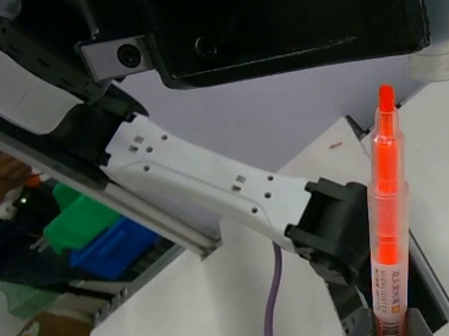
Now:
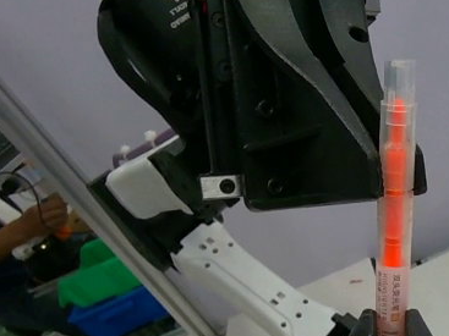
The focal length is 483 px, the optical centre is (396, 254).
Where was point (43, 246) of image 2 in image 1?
[23, 200]
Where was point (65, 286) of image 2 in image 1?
[52, 233]
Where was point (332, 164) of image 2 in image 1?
moved
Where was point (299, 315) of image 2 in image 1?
[268, 195]
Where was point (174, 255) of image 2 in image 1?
[104, 168]
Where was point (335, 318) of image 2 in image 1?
[309, 187]
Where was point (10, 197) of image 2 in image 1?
out of view
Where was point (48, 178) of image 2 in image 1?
out of view
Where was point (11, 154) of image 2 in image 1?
out of view
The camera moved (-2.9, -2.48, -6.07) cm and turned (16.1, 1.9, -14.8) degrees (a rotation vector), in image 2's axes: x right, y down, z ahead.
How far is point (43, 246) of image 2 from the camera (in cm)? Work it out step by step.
Match in image 1: (23, 200)
Lens distortion: too large to triangulate
Estimated depth ≈ 122.5 cm
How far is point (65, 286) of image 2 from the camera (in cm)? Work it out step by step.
Match in image 1: (52, 233)
Lens distortion: too large to triangulate
Estimated depth ≈ 94.2 cm
